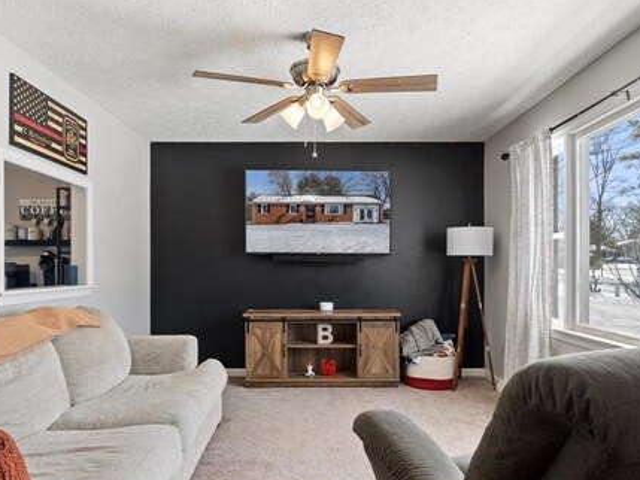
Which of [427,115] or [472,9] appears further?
[427,115]

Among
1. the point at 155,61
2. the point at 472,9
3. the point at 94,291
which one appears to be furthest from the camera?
the point at 94,291

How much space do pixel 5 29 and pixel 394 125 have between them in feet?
9.84

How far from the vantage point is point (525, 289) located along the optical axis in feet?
10.8

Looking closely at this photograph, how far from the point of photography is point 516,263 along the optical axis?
3.51 metres

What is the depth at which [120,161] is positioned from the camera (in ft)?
12.7

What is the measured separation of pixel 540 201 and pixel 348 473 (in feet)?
7.86

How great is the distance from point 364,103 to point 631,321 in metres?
2.42

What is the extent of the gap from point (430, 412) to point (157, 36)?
10.8 feet

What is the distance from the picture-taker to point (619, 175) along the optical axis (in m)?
2.68

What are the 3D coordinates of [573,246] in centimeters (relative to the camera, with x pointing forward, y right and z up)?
(303, 183, -6)

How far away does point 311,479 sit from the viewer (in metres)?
2.25

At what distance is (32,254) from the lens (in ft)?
11.3

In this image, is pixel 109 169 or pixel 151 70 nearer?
pixel 151 70

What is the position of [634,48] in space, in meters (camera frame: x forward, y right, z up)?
(2.41, 1.75, 1.06)

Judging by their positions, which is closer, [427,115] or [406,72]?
[406,72]

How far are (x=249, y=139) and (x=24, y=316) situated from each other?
2.84 metres

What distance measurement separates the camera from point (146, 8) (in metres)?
2.20

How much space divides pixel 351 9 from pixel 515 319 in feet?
8.60

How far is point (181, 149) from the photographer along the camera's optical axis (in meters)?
4.57

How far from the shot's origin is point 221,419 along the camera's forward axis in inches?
121

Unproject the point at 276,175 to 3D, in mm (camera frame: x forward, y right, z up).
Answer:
(4427, -457, 670)

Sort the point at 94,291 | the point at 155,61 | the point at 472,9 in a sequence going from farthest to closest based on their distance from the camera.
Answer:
1. the point at 94,291
2. the point at 155,61
3. the point at 472,9
